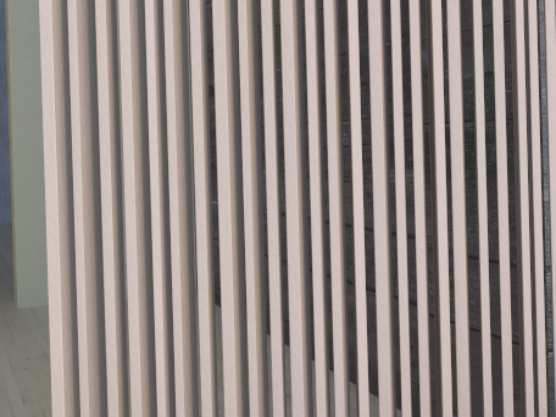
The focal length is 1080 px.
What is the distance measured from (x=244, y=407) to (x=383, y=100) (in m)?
0.44

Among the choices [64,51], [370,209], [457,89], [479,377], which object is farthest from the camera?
[370,209]

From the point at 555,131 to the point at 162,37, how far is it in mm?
555

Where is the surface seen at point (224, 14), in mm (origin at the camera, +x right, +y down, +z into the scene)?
(-66, -241, 1332)

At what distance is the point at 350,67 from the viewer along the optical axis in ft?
4.55

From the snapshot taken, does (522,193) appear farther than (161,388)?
Yes

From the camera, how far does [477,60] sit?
1441 mm

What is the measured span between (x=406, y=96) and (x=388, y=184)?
1.24 m

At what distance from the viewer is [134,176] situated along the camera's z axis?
4.30 feet

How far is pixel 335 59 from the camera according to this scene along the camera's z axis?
4.57 feet

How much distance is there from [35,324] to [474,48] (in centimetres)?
317

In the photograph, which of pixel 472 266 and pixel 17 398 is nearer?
pixel 472 266

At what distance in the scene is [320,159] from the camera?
4.58 ft

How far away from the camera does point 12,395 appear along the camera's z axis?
10.2ft

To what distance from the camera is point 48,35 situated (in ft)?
4.17

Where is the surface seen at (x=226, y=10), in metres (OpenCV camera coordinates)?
(-0.06, -0.25, 1.34)

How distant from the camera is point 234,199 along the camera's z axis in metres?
1.37

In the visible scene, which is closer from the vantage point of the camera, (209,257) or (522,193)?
(209,257)

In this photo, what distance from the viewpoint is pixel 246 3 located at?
134 cm

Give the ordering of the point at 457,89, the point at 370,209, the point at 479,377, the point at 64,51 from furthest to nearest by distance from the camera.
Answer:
the point at 370,209 → the point at 479,377 → the point at 457,89 → the point at 64,51

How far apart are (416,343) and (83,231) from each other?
4.99ft

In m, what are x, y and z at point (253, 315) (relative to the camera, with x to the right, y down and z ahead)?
(-0.03, 0.13, 1.37)

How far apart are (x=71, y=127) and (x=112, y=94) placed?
0.07 metres
